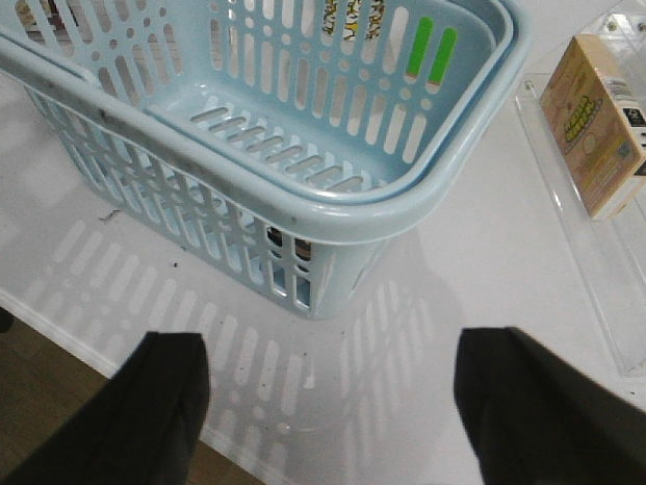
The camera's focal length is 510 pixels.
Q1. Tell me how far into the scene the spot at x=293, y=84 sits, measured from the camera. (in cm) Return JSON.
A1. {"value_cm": 45.6}

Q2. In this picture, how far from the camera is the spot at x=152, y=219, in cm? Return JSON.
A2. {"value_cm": 40.1}

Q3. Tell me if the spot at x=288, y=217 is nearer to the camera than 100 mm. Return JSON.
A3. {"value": false}

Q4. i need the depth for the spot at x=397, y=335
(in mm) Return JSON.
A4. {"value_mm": 393}

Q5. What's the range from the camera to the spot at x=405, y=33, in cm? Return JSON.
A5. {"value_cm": 36.6}

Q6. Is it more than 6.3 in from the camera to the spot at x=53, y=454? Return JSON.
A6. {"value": false}

